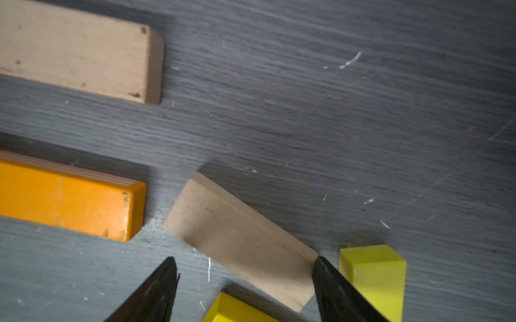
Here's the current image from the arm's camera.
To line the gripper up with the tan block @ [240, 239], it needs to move 6 millimetres to the left.
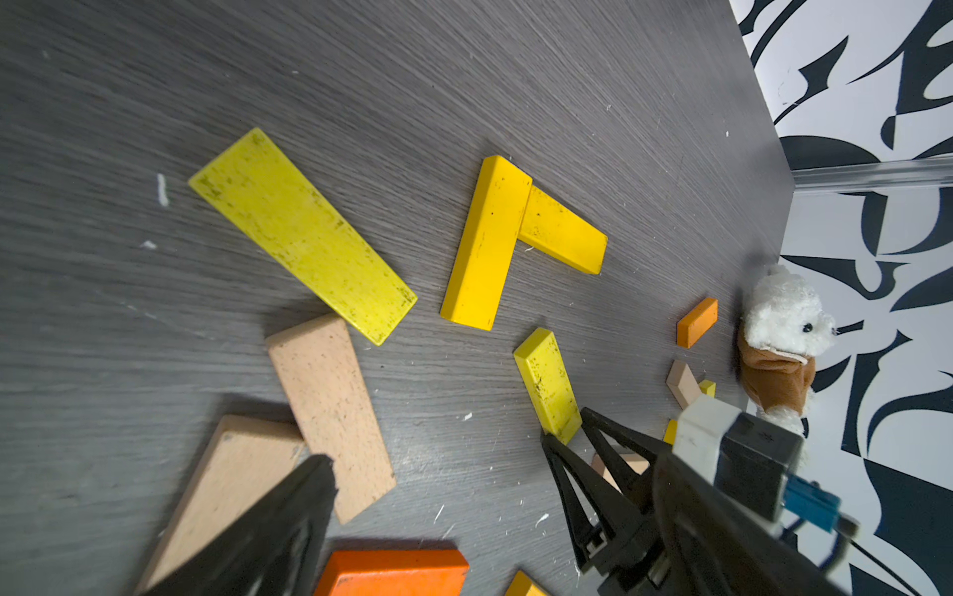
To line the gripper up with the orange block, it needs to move 49 millimetres to the left.
